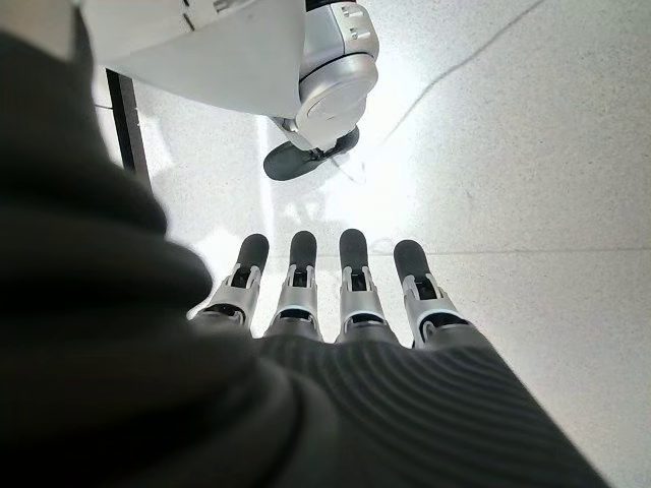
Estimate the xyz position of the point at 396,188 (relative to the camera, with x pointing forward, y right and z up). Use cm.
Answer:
(56.7, 18.2, 10.9)

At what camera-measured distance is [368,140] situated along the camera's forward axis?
546 millimetres

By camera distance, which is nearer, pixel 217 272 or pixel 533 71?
pixel 533 71

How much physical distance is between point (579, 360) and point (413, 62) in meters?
0.642

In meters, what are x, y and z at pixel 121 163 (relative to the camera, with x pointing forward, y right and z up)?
(0.507, -0.297, 0.140)

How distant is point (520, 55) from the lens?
47.1cm

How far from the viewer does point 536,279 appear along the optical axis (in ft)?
1.849

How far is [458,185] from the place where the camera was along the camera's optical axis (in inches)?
21.60

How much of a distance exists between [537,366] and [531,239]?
10.55 inches

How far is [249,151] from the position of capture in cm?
58.0

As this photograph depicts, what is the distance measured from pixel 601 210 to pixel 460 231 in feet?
0.725

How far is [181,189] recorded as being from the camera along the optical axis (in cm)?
61.7

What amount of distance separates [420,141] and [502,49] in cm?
17.6

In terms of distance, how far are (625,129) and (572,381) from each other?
476 mm

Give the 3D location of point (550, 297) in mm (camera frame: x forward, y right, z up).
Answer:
(566, 472, -96)

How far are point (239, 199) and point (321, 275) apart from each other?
227 mm

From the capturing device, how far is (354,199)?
0.581 m

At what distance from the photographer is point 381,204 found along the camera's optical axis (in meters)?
0.578

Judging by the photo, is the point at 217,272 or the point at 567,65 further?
the point at 217,272

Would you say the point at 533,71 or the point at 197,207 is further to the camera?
the point at 197,207

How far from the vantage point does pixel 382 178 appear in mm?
565
